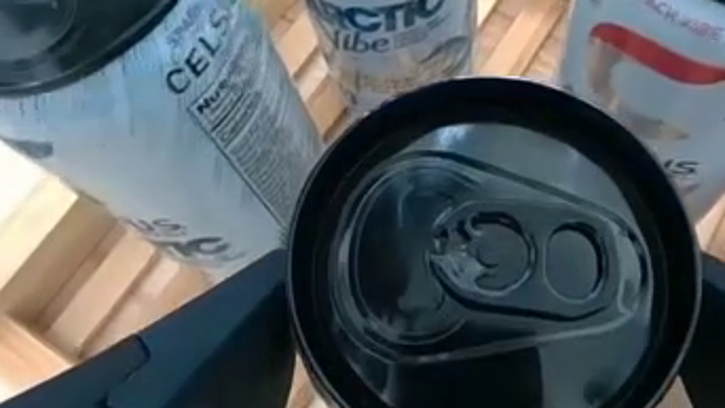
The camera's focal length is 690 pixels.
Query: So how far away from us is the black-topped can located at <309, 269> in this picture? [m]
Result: Close to 0.101 metres.
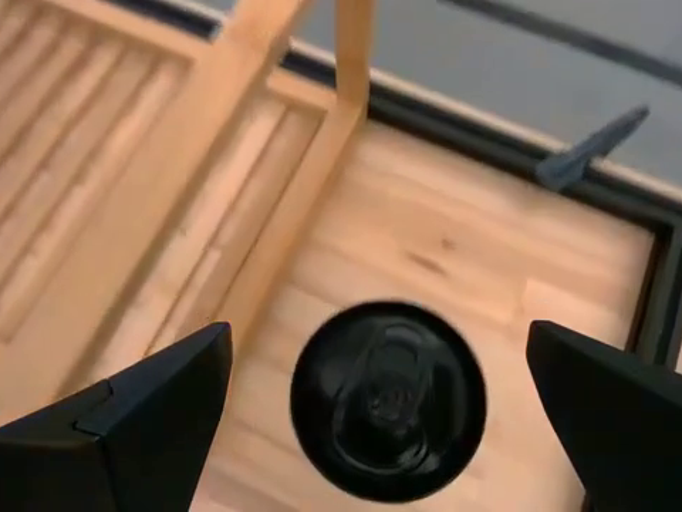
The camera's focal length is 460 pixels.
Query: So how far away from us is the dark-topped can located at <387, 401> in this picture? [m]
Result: Close to 0.131 metres.
